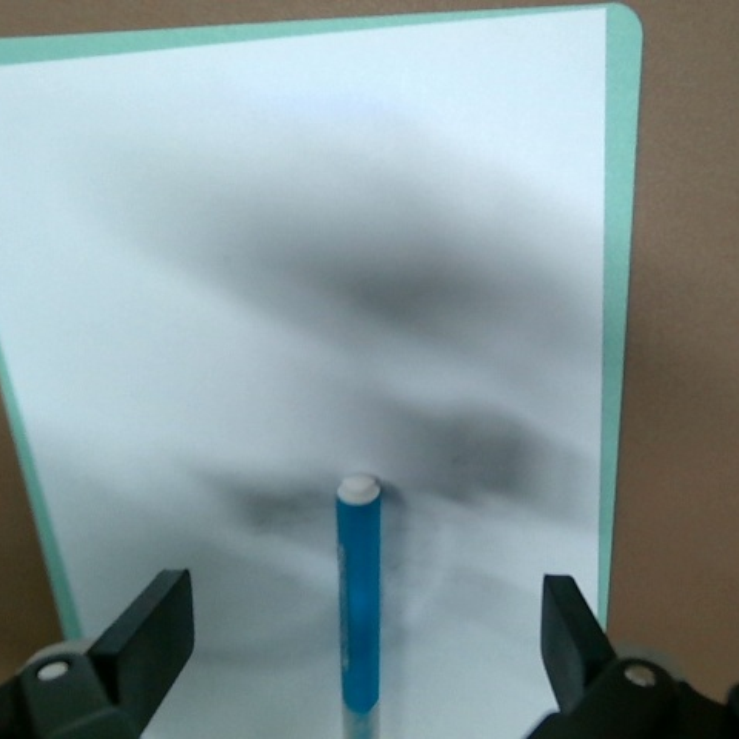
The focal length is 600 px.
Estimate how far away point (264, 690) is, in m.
0.249
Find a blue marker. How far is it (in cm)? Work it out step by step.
Position in the image: (357, 496)
Endpoints: (341, 606), (379, 606)
Apparent size = 379 - 341 = 38 px
Real size ≈ 1.4 cm
Distance from the camera = focal length * real size / apparent size = 600 * 1.4 / 38 = 22.1 cm
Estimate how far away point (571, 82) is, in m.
0.180
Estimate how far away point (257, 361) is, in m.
0.208
